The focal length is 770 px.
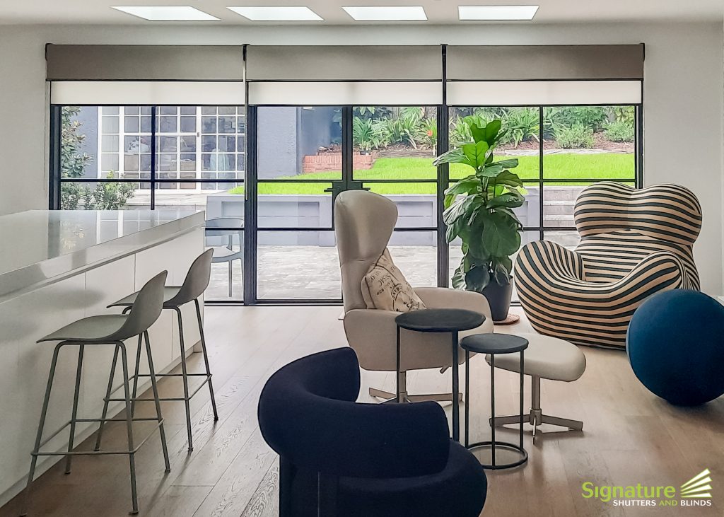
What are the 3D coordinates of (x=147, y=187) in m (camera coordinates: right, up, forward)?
(-2.08, 0.69, 7.49)

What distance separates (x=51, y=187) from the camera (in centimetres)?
738

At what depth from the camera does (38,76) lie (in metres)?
7.19

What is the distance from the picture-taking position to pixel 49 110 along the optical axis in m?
7.27

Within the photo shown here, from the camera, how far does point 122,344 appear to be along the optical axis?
3008 mm

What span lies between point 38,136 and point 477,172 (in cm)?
413

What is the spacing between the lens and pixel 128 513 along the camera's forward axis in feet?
9.43

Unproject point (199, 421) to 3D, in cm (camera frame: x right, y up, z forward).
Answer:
(-83, -84, 397)

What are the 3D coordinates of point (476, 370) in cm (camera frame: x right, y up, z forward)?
(74, -73, 502)

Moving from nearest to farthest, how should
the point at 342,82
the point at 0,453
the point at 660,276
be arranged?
the point at 0,453, the point at 660,276, the point at 342,82

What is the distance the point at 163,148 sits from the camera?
293 inches

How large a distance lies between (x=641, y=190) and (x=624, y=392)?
2216 millimetres

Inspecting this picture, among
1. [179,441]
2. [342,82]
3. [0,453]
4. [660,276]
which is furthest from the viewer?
[342,82]

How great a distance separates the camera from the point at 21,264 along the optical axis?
278 centimetres

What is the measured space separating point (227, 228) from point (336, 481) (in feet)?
19.5

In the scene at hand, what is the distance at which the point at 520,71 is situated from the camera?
6961 mm

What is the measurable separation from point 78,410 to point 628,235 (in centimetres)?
433

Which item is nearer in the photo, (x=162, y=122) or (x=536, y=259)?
(x=536, y=259)

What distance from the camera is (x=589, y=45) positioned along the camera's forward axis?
6.90 meters

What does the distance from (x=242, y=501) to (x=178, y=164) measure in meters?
5.00

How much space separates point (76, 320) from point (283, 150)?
13.9 ft

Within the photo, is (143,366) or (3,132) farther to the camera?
(3,132)
